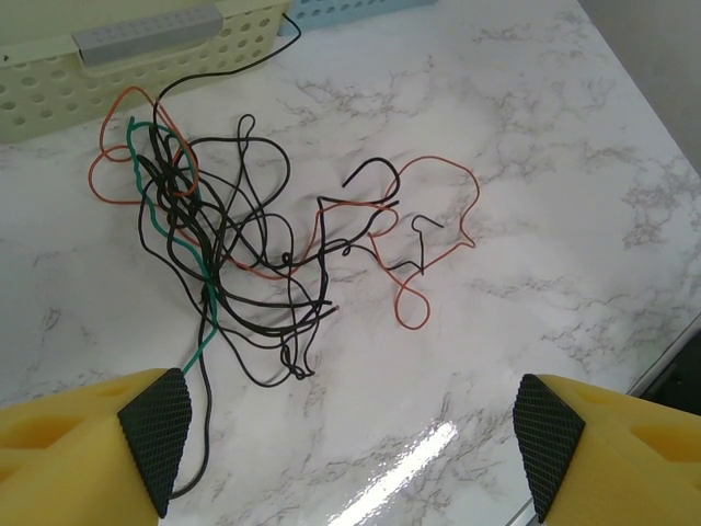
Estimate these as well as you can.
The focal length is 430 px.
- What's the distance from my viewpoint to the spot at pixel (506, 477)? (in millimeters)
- 313 millimeters
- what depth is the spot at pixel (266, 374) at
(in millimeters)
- 279 millimeters
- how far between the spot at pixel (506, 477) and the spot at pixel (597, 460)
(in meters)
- 0.287 meters
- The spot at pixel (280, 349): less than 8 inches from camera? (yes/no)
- No
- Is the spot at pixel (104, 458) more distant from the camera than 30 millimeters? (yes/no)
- Yes
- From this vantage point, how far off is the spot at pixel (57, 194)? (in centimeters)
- 26.8 centimeters
